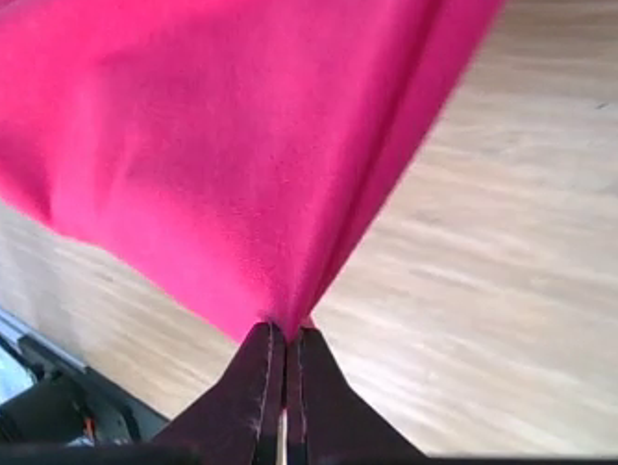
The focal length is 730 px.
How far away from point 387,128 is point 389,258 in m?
0.128

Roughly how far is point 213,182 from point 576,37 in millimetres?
107

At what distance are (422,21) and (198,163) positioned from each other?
0.065 m

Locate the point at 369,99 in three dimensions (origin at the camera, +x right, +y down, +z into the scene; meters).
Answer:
(0.014, -0.030, 0.166)

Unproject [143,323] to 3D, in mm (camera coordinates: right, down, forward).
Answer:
(-114, 62, 494)

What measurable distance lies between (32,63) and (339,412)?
0.580ft

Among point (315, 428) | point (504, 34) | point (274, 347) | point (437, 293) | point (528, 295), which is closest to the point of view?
point (315, 428)

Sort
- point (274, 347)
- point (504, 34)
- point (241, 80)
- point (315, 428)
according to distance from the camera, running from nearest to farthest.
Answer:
point (315, 428)
point (274, 347)
point (241, 80)
point (504, 34)

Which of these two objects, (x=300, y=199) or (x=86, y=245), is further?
(x=86, y=245)

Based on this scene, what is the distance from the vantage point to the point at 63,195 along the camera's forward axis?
0.728 ft

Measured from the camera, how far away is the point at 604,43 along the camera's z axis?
194 millimetres

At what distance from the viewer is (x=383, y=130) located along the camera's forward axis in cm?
16.7

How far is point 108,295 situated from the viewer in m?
0.517

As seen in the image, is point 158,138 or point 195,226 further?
point 158,138

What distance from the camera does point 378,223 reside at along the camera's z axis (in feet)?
0.939

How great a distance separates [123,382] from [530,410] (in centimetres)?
38.5

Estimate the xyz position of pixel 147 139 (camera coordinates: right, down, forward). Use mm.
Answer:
(-45, -26, 200)

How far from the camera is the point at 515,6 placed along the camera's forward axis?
20.8cm

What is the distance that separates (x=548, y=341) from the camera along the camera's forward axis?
25.0 cm

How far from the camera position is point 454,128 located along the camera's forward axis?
9.50 inches

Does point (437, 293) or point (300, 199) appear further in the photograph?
point (437, 293)

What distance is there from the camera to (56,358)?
0.657m

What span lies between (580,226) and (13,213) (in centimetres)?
49.3
